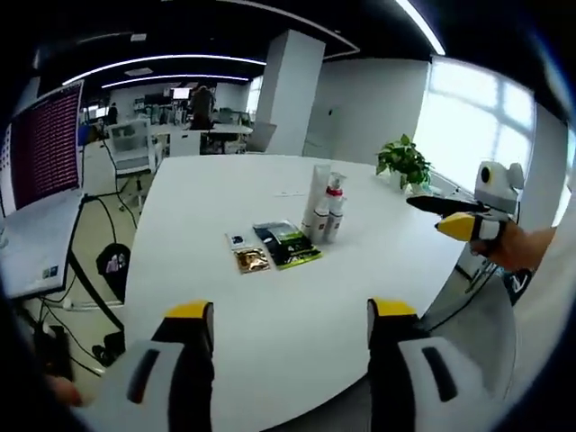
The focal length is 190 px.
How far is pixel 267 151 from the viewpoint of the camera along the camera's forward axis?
9.467 ft

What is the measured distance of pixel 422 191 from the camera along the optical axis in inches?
42.58

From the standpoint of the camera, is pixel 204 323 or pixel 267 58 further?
pixel 267 58

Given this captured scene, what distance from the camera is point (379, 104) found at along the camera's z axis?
236.5 cm

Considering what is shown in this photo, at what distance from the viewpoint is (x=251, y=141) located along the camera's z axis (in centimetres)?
223.2

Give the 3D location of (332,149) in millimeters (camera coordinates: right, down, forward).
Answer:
(765, -1232, 3316)

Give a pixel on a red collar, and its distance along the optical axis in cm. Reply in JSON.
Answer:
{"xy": [334, 192], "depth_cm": 44.5}

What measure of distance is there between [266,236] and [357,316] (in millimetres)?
271

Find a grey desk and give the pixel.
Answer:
[40,247]

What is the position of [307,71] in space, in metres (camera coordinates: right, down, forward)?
(0.255, -2.297, 2.366)

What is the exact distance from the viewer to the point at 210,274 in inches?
12.61

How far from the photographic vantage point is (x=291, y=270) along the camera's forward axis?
0.375m

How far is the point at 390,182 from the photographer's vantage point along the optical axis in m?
1.152

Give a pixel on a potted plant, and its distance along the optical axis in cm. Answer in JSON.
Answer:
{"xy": [405, 162], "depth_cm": 96.6}

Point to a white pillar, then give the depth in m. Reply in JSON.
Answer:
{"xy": [291, 90], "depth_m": 2.463}

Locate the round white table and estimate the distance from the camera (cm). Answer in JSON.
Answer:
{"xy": [225, 199], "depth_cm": 58.2}

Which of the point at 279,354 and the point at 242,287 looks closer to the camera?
the point at 279,354

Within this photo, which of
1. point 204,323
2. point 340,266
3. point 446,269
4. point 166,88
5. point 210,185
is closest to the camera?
point 204,323

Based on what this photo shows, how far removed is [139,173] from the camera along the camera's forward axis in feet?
4.396

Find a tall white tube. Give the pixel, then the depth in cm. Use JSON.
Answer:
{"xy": [317, 195], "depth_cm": 42.4}

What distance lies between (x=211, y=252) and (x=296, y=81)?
9.768ft

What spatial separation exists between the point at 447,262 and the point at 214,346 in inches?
28.53

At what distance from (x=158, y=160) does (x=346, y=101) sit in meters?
3.069
